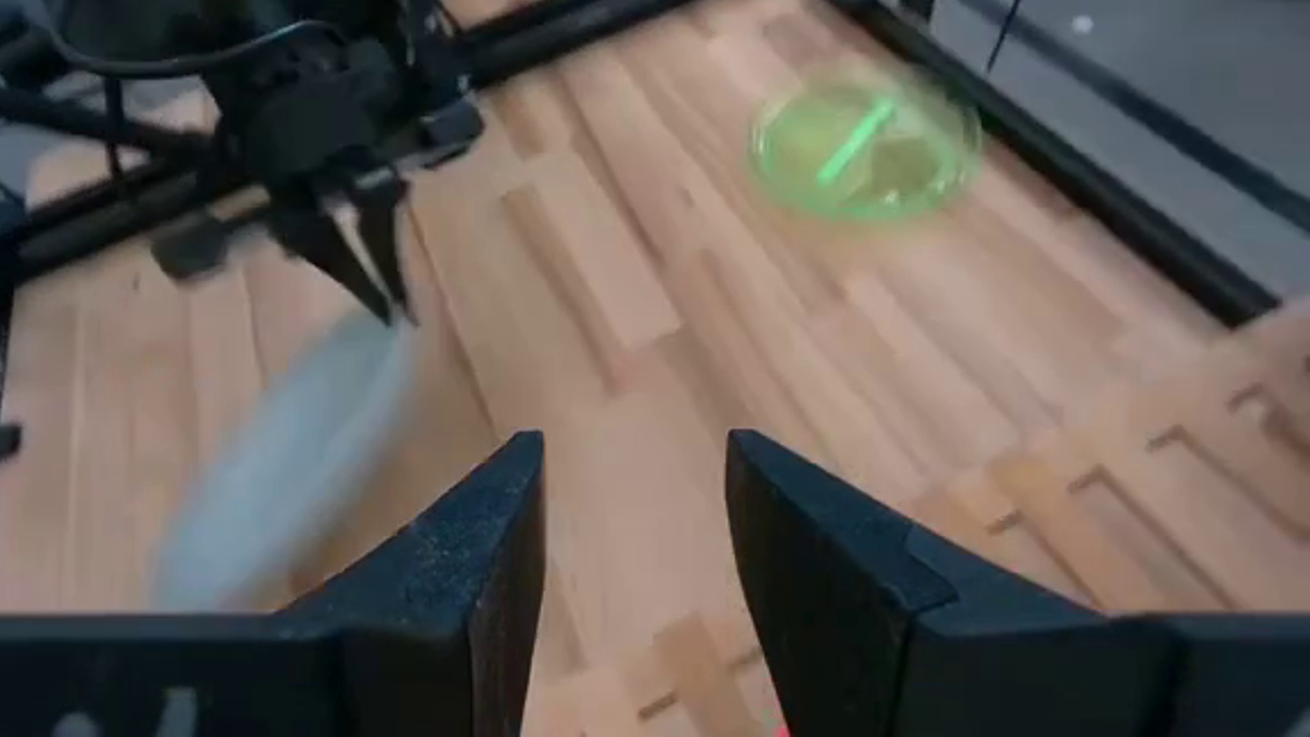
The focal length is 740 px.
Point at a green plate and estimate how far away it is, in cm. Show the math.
Pixel: (866, 147)
Endpoints: (751, 147), (980, 147)
Apparent size = 980 - 751 = 229 px
Real size: about 15.3 cm
Depth = focal length * real size / apparent size = 740 * 15.3 / 229 = 49.4 cm
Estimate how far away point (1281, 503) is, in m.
0.20
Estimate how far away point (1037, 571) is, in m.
0.20
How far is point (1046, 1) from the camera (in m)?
1.86
